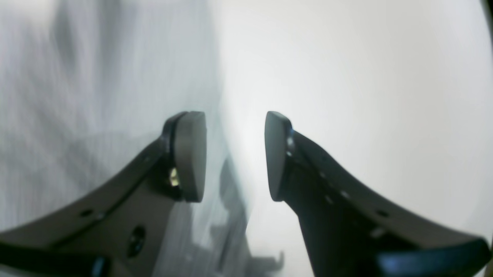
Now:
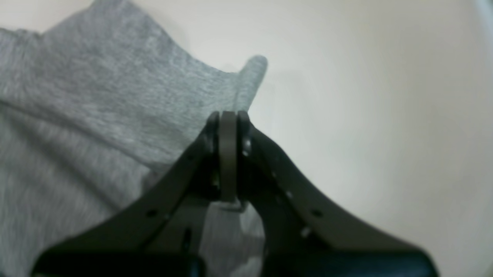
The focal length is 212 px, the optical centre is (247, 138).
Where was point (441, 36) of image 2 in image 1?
out of view
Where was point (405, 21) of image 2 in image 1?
out of view
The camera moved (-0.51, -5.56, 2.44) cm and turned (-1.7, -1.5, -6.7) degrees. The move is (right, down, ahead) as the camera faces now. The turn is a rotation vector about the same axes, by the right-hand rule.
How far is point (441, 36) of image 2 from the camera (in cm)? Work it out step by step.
Match in image 1: out of view, so can't triangulate
Depth by eye ≈ 27.5 cm
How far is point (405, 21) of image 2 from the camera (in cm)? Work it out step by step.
Match in image 1: out of view, so can't triangulate
Depth by eye ≈ 26.8 cm
